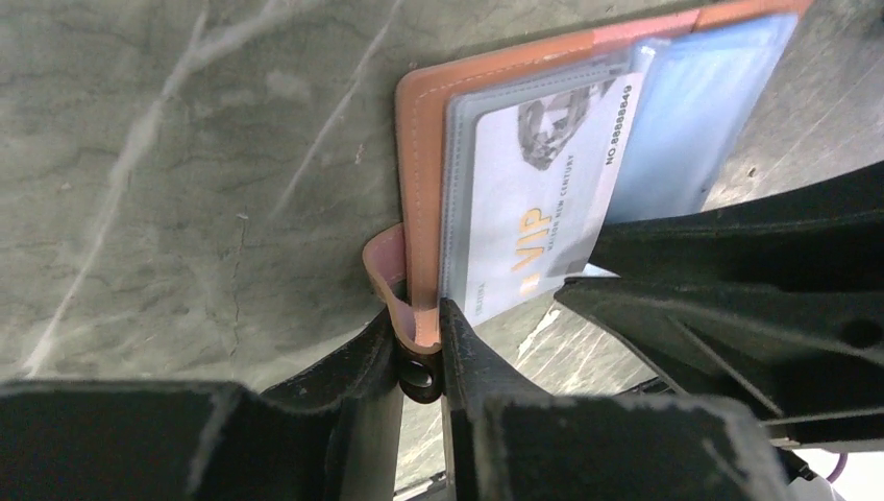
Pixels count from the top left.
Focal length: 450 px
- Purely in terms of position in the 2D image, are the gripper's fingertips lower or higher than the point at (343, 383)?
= higher
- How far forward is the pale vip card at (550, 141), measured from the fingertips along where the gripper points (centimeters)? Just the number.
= 2.2
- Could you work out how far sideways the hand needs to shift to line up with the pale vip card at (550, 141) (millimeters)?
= 36 right
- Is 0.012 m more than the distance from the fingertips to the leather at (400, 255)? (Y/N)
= N
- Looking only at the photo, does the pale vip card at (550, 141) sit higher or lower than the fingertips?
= higher
